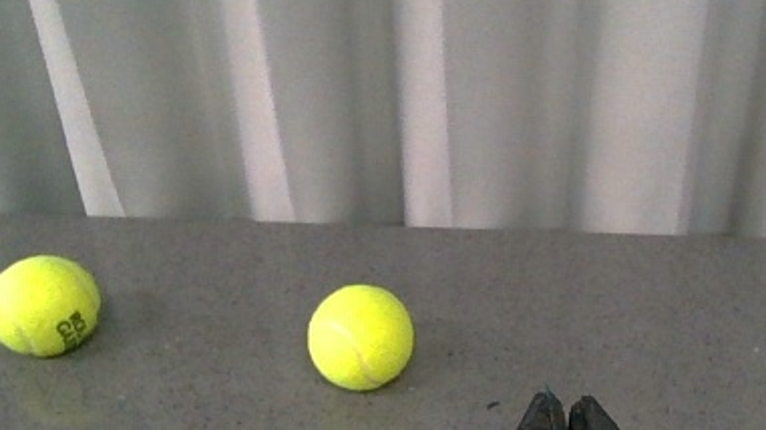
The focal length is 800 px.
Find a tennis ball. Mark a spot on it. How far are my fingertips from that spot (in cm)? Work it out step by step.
Where the fingertips would meet: pixel (543, 418), depth ≈ 10.0 cm
Tennis ball: pixel (362, 328), depth ≈ 50.7 cm
Forward = object depth - fingertip depth = 50.7 - 10.0 = 40.7 cm
Right of the fingertips ≈ -8.3 cm
Down from the fingertips ≈ 3.4 cm
Distance = √(forward² + right² + down²) = √(40.7² + (-8.3)² + 3.4²) = 41.7 cm
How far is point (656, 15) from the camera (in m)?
0.619
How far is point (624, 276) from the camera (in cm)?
66.5
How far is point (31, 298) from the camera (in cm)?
53.3
